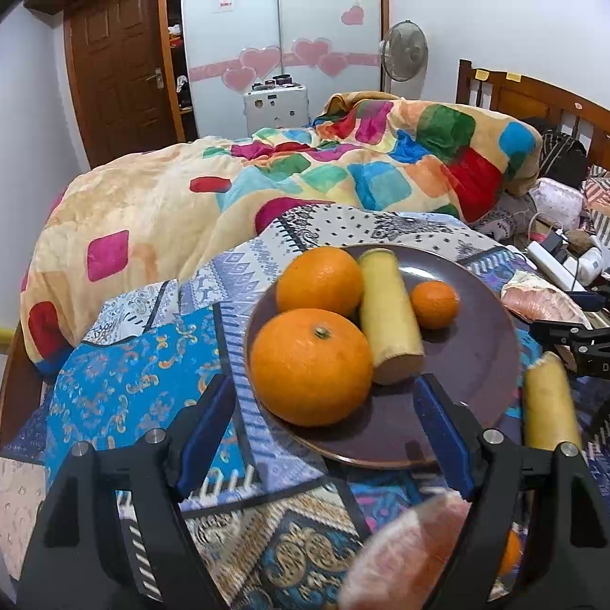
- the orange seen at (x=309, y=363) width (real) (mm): 62
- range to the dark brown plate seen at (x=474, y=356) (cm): 18.3
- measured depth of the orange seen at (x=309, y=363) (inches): 5.2
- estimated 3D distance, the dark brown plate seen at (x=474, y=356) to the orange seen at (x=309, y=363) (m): 0.125
